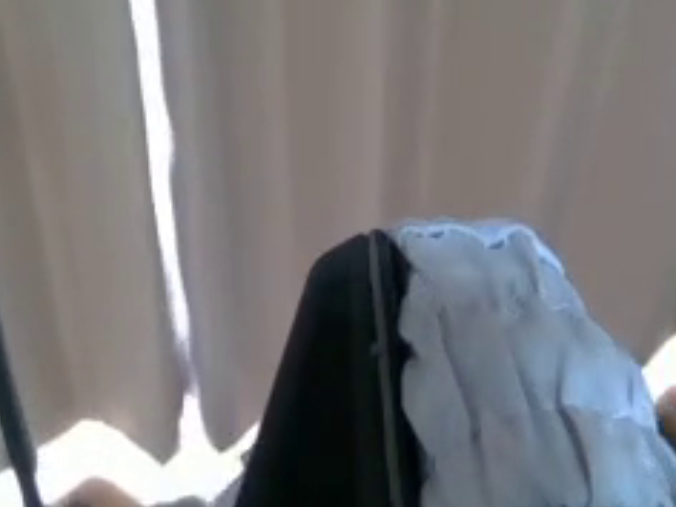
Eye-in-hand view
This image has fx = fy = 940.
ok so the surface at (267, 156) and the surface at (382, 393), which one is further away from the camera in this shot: the surface at (267, 156)
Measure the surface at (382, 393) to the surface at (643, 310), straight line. 44.1 in
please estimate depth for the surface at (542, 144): 36.5 in
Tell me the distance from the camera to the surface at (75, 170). 34.8 in
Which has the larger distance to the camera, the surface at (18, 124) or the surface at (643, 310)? the surface at (643, 310)
